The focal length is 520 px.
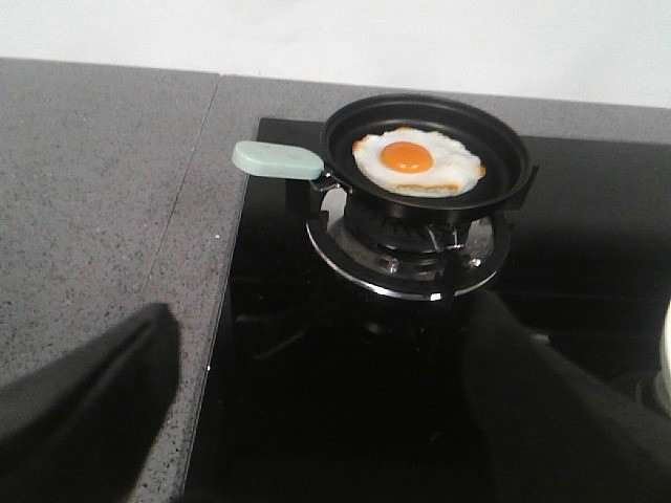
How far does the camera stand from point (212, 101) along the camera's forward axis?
59.4 centimetres

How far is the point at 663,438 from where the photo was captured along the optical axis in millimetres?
74

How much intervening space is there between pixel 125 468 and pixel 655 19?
2.312 feet

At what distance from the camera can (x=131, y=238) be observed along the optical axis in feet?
1.41

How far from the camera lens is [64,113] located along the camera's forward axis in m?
0.55

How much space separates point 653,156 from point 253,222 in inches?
17.61

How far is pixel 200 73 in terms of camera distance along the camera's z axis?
63.8 centimetres

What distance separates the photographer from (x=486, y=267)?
420 millimetres

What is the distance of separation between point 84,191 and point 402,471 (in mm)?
355

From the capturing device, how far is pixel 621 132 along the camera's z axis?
2.014ft

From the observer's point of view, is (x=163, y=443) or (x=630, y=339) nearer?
(x=163, y=443)

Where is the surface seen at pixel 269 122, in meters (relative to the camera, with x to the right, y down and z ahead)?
(-0.073, -0.119, 0.570)

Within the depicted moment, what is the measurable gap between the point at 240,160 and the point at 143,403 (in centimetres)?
24.7

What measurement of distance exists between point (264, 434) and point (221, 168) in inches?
10.77

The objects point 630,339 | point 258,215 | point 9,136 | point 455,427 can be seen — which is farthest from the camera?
point 9,136

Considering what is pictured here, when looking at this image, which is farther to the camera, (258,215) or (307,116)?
(307,116)

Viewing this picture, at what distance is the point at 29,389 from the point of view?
0.08m

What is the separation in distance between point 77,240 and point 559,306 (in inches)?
15.25

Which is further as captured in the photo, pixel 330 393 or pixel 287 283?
pixel 287 283

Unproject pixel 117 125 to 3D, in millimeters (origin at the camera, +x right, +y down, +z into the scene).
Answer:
(-227, -109, 543)

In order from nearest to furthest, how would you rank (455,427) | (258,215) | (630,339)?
(455,427), (630,339), (258,215)

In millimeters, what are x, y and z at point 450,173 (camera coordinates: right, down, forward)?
(89, -44, 404)

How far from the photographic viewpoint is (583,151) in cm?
57.3
